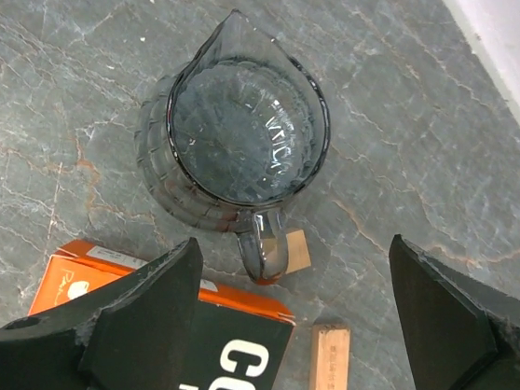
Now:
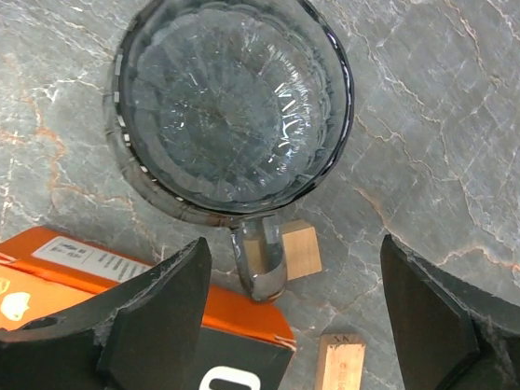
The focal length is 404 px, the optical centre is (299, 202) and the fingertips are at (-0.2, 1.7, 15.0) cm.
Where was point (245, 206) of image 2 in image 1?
[255, 205]
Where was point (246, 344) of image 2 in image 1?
[255, 320]
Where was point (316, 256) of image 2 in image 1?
[306, 254]
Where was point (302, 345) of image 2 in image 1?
[298, 333]
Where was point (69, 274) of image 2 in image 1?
[117, 267]
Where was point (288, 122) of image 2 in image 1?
[277, 149]
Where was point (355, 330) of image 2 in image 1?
[341, 320]
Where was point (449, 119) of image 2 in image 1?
[404, 142]
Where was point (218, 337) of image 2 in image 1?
[231, 314]
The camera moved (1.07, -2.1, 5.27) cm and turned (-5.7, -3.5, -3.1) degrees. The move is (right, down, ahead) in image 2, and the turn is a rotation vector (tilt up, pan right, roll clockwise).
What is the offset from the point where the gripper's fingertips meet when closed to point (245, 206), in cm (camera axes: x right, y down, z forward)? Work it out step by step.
In image 1: (255, 205)
Lens distortion: small
Corrected for the turn = (255, 205) rotated by (5.7, 3.5, 3.1) degrees = (281, 163)
Disparity in y = 163 - 206 = -43 px
Pixels from centre = 163 - 202 = -39 px
Depth = (focal length * move down - pixels from centre * move ahead) / disparity = (404 * (-2.1) - (-39) * 5.27) / (-43) = (-848.4 - (-205.53)) / (-43) = -642.87 / (-43) = 15.0 cm
Right of the camera = (x - centre x) * depth / focal length = (245 - 299) * 15.0 / 404 = -2.0 cm
Down from the camera = (y - centre y) * depth / focal length = (206 - 202) * 15.0 / 404 = 0.1 cm
From the fingertips = (right, down, depth) - fingertips = (-2.0, 0.1, 15.0) - (-0.2, 1.7, 15.0) = (-1.8, -1.6, 0.0) cm
Between the fingers? maybe
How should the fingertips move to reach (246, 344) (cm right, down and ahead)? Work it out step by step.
In image 1: (255, 320)
Lens distortion: small
Corrected for the turn = (255, 320) rotated by (5.7, 3.5, 3.1) degrees = (276, 275)
Disparity in y = 275 - 344 = -69 px
Pixels from centre = 275 - 202 = 73 px
Depth = (focal length * move down - pixels from centre * move ahead) / disparity = (404 * (-2.1) - 73 * 5.27) / (-69) = (-848.4 - 384.71) / (-69) = -1233.11 / (-69) = 17.9 cm
Right of the camera = (x - centre x) * depth / focal length = (246 - 299) * 17.9 / 404 = -2.3 cm
Down from the camera = (y - centre y) * depth / focal length = (344 - 202) * 17.9 / 404 = 6.3 cm
From the fingertips = (right, down, depth) - fingertips = (-2.3, 6.3, 17.9) - (-0.2, 1.7, 15.0) = (-2.1, 4.6, 2.9) cm
Between the fingers? no
